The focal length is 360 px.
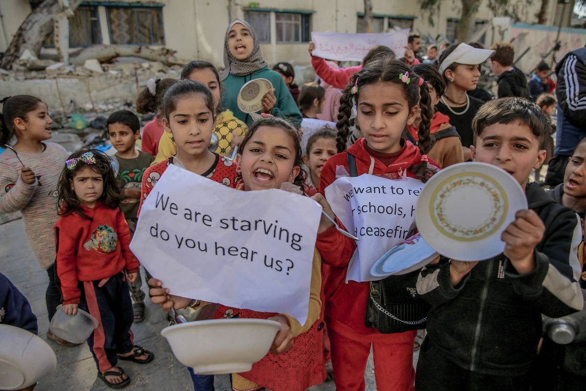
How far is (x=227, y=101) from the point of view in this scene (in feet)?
9.27

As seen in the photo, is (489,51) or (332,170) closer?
(332,170)

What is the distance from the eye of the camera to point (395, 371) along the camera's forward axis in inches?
68.1

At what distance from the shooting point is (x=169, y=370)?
2479 mm

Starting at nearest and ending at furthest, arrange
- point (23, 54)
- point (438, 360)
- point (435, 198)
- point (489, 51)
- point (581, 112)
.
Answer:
point (435, 198)
point (438, 360)
point (581, 112)
point (489, 51)
point (23, 54)

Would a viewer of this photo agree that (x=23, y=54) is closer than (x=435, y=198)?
No

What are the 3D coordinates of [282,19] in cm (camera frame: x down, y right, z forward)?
(-725, -45, 1498)

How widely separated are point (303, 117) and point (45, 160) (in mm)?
2733

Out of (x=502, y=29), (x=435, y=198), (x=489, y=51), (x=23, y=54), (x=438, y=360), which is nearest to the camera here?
(x=435, y=198)

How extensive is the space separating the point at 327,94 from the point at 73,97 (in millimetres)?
8519

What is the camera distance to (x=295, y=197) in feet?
4.12

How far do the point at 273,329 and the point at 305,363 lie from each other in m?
0.54

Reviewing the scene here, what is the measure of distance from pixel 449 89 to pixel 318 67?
59.7 inches

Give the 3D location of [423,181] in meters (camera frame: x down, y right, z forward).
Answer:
(-0.06, 0.58, 1.60)

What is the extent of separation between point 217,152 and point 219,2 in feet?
43.2

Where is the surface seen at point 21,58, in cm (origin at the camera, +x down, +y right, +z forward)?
(-386, -767, 1026)

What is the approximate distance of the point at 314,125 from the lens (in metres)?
3.29

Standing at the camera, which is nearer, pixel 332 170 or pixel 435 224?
pixel 435 224

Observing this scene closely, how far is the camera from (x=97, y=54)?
11.7 metres

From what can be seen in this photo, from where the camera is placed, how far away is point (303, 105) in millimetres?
4312

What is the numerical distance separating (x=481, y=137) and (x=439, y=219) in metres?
0.59

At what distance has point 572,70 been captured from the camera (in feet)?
7.91

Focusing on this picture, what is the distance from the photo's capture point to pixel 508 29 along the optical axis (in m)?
17.9
